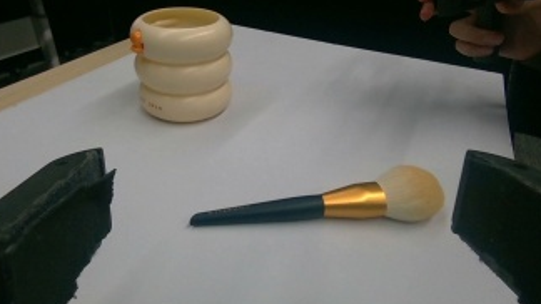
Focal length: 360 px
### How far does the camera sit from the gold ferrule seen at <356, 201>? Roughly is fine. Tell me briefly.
Close to 269 millimetres.

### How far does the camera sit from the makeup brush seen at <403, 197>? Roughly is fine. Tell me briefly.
Close to 264 millimetres.

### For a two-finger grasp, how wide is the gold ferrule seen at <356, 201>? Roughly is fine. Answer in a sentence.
I'd put it at 25 millimetres.

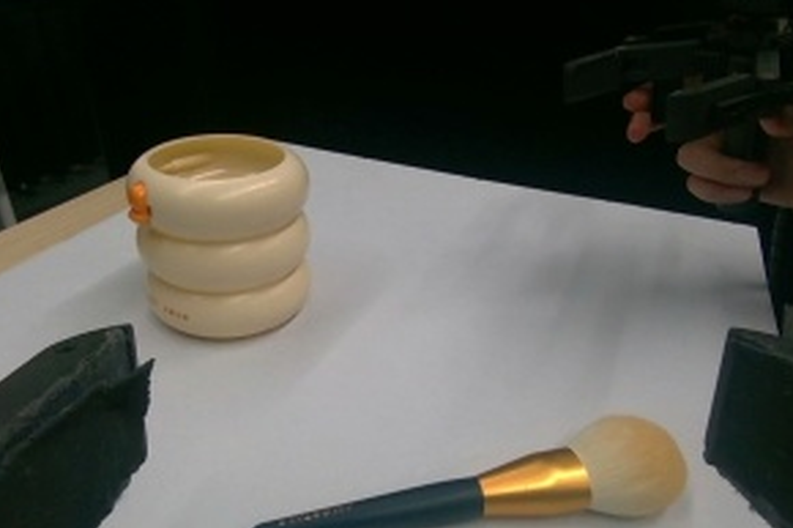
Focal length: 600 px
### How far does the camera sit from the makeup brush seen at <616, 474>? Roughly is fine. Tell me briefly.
Close to 249 millimetres.

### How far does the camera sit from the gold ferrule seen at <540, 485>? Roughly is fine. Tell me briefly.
Close to 251 millimetres.

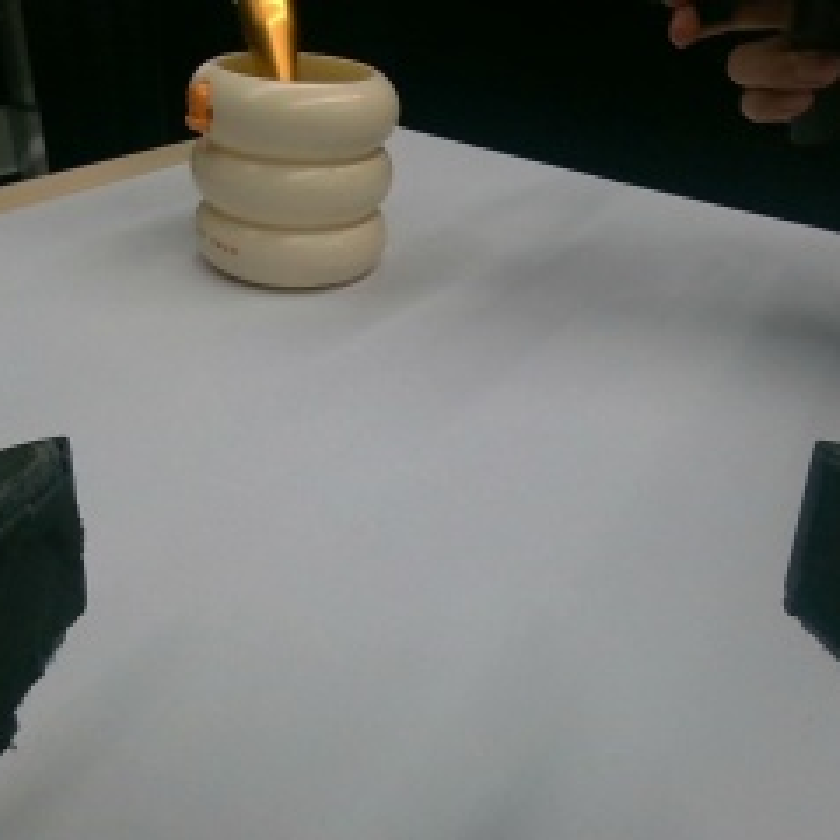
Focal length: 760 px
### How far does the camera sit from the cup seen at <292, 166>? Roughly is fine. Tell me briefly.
Close to 352 millimetres.

